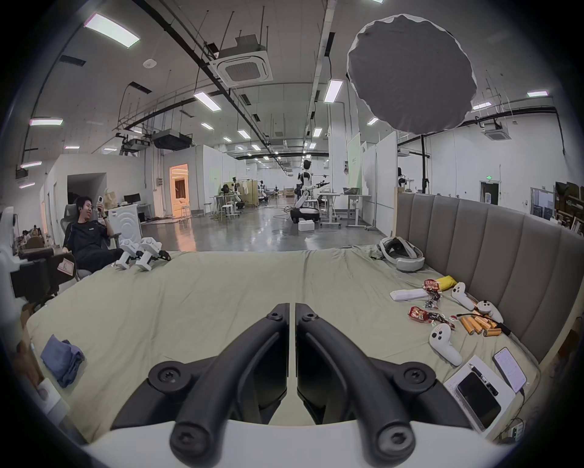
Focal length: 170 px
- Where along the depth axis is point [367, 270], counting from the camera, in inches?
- Around 28.7 in
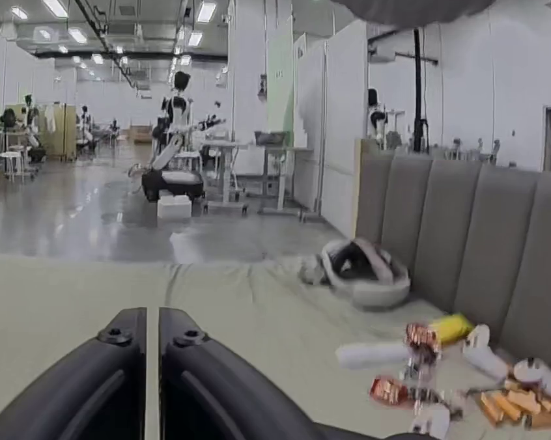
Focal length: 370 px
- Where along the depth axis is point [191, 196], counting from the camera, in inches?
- Around 158.8 in
